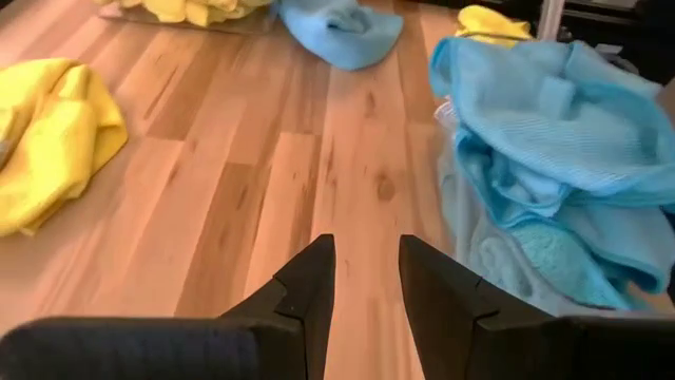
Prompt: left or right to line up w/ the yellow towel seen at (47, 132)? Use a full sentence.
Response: To center on the yellow towel seen at (47, 132), the arm must translate left.

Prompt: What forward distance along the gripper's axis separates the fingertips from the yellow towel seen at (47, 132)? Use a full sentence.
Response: Only counting the approach direction, the yellow towel seen at (47, 132) is forward of the fingertip plane by 7 in.

